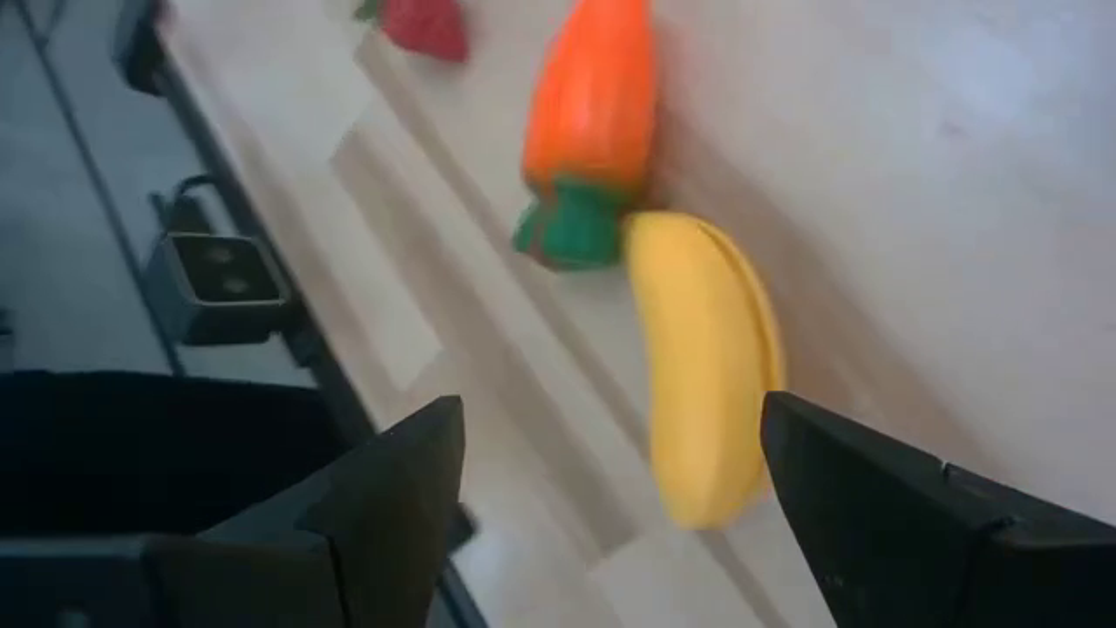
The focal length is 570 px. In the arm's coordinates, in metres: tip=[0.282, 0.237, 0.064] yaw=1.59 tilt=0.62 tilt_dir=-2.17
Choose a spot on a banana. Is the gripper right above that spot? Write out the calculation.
Banana: at (701, 363)
Spot straight below the gripper: (689, 385)
Gap right in the picture ≈ 0.003 m
Gap up in the picture ≈ 0.006 m
Picture right, in the arm's axes = (cos(yaw), sin(yaw)) = (cos(1.59), sin(1.59)) = (-0.019, 1.000)
Picture up, in the arm's axes = (-sin(yaw), cos(yaw)) = (-1.000, -0.019)
Move = gap right × picture right + gap up × picture up = 0.003 × (-0.019, 1.000) + 0.006 × (-1.000, -0.019) = (-0.006, 0.003) m
Goal = tip + move = (0.282, 0.237) + (-0.006, 0.003) = (0.276, 0.240) m
Distance to move = √((-0.006)² + 0.003²) = 0.007 m
Lined up (within 0.02 m)? 0.007 < 0.02, so yes
